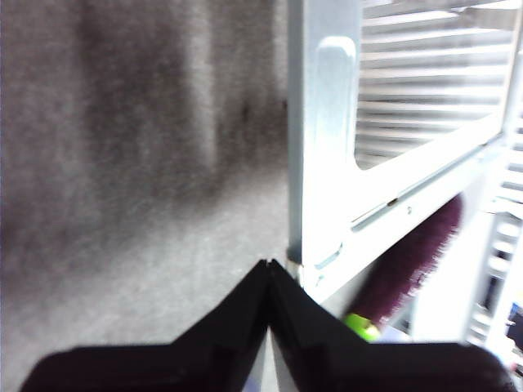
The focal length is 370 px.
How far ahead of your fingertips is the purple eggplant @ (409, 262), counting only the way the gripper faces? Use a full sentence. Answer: The approach-axis offset between the TCP and the purple eggplant @ (409, 262) is 144 mm.
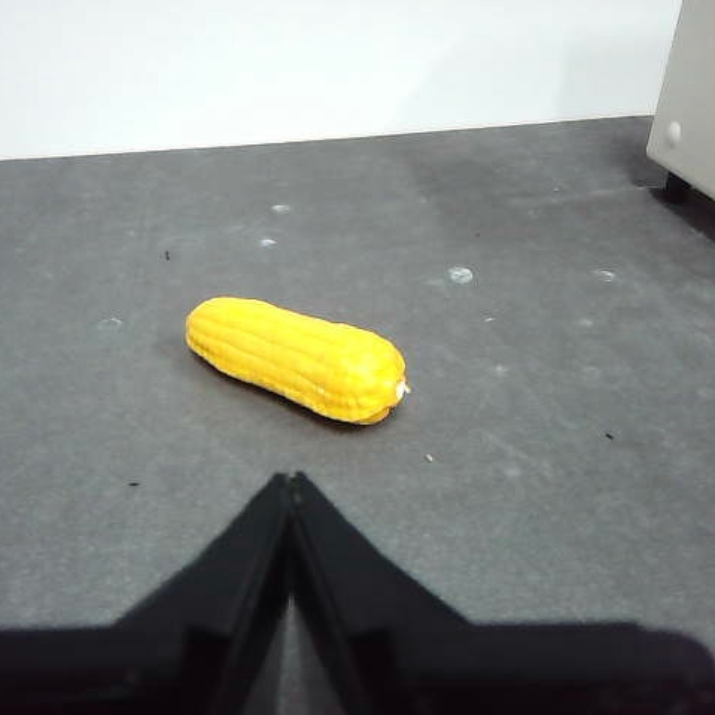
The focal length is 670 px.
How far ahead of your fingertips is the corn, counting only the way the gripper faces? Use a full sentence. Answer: The approach-axis offset between the TCP and the corn is 194 mm.
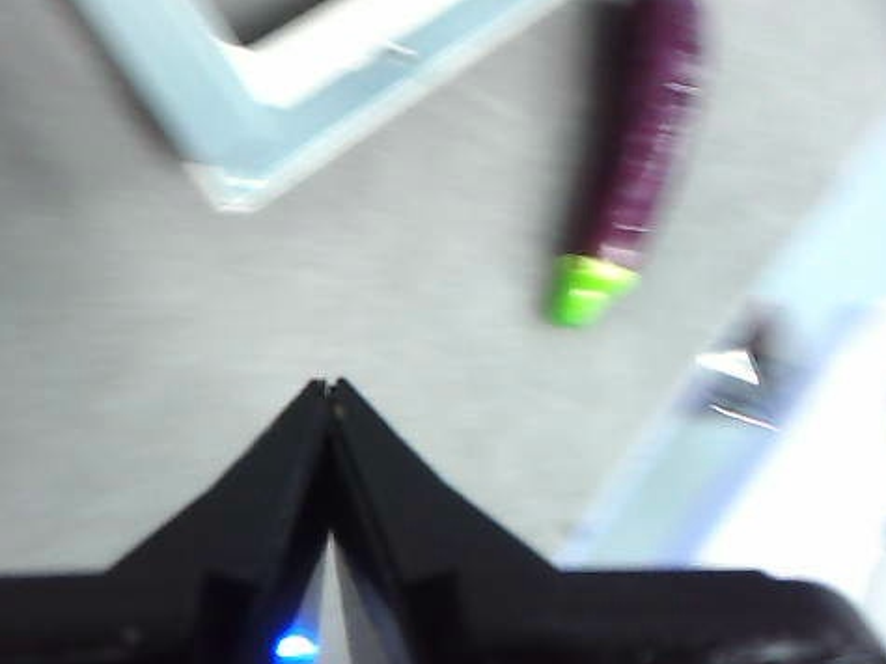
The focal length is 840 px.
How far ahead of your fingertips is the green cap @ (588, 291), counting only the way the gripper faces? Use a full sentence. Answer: The approach-axis offset between the TCP and the green cap @ (588, 291) is 209 mm.
